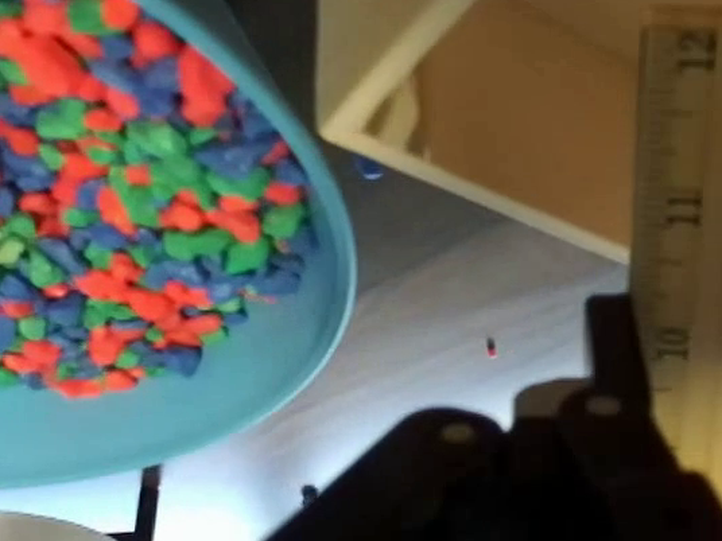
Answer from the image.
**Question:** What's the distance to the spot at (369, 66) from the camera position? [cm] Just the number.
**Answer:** 14.6

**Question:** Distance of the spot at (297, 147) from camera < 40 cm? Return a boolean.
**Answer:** True

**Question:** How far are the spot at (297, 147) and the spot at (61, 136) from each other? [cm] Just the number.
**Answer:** 5.1

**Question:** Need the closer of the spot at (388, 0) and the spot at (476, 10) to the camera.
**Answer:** spot at (388, 0)

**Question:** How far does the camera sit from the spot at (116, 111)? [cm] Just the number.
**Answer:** 16.3

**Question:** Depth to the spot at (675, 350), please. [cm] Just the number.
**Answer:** 15.1

